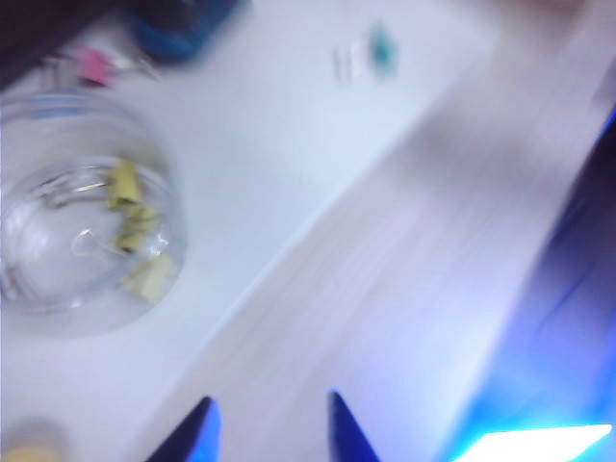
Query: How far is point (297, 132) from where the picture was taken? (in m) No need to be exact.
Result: The camera is 0.30 m from point (297, 132).
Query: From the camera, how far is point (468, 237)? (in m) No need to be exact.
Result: About 0.35 m from the camera.
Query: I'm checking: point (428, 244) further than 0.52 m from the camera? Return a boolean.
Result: false
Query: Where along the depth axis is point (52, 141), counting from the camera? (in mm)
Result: The depth is 261 mm.
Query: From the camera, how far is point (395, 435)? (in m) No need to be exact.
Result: It's about 0.28 m away.
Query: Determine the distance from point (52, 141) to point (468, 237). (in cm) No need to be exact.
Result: About 30 cm, straight-line.
